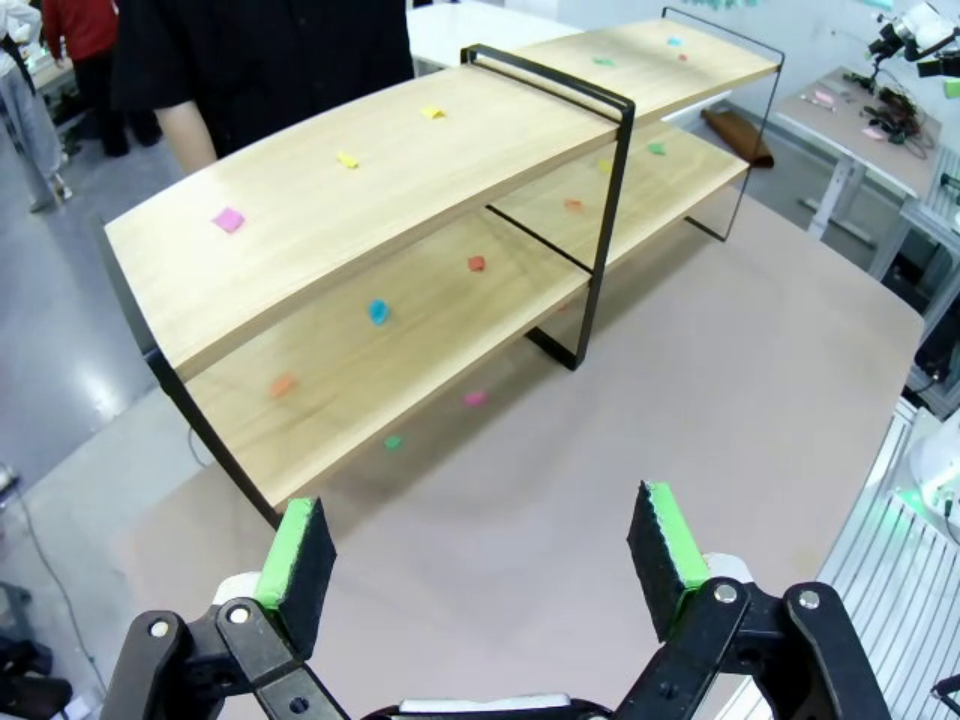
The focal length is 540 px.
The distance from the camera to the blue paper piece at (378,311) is 54 cm.
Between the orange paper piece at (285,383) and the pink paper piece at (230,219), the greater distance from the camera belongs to the orange paper piece.
